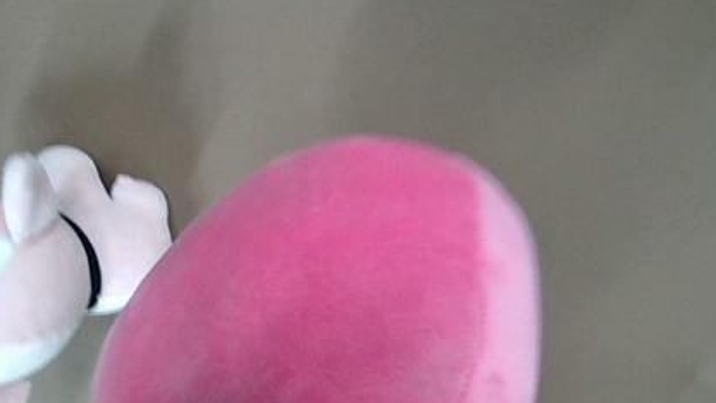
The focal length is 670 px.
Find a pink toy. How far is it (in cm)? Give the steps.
Position in the image: (350, 302)
Edge pixels: (100, 361), (537, 335)
Span in pixels = sqrt((537 - 100)^2 + (361 - 335)^2) = 438 px
Actual span ≈ 11.5 cm
Depth = focal length * actual span / span in pixels = 670 * 11.5 / 438 = 17.6 cm
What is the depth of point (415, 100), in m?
0.47
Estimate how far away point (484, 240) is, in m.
0.17
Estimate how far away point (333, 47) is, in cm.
45.1
